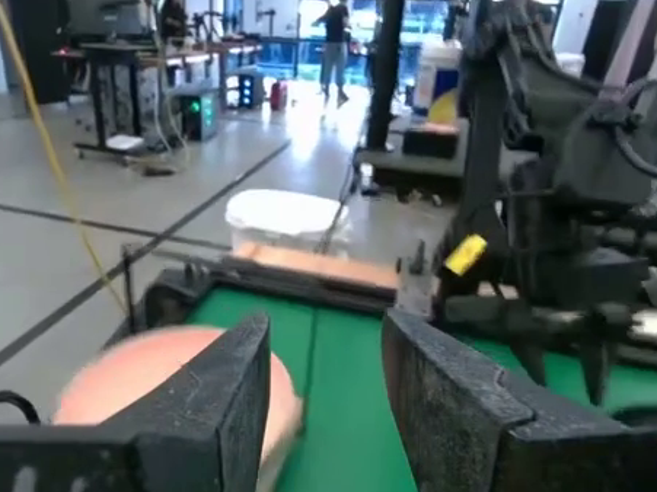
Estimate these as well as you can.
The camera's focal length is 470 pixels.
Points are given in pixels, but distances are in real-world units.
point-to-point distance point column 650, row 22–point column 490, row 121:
5.76 m
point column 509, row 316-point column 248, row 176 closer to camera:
point column 509, row 316
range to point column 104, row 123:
4.06 m
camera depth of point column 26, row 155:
4.07 m
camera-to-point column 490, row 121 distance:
0.63 m
